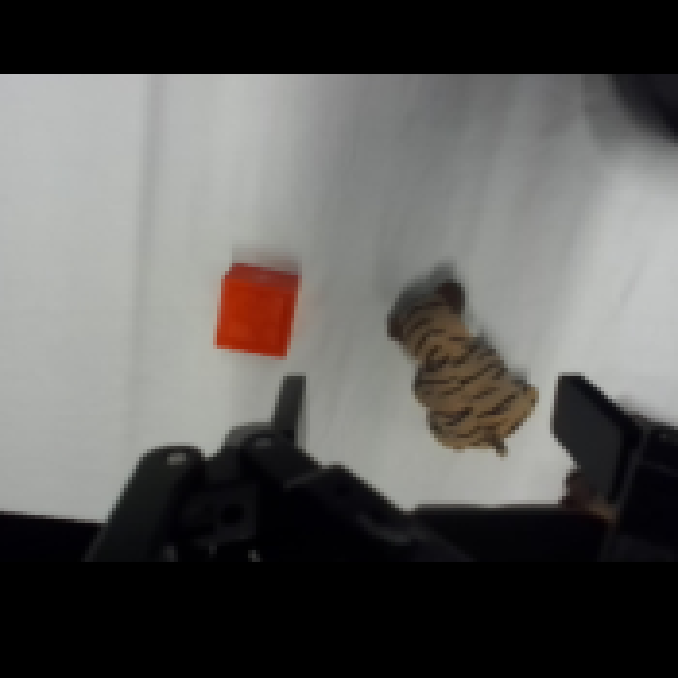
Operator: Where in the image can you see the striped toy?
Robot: (459, 369)
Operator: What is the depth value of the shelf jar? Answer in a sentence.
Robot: I can't spot any shelf jar.
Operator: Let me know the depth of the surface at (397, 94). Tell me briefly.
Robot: Depth: 34.7cm.
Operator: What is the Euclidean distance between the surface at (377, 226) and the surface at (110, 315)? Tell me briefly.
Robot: Just about 24.0cm.
